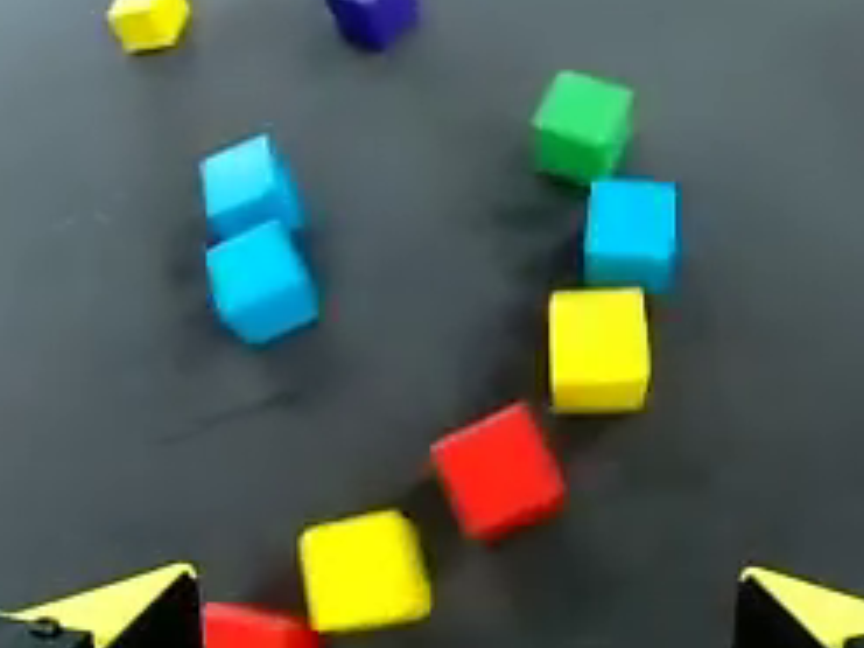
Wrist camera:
What's the grasp width for the red cube at (494, 467)? -> Approx. 34 mm.
Quick check: the yellow cube at (596, 327) wider than 61 mm? Return a boolean. -> False
How wide is the green cube at (582, 127), for grasping purposes? -> Approx. 36 mm.
what is distance of the green cube at (582, 127) to the camera -> Approx. 267 mm.
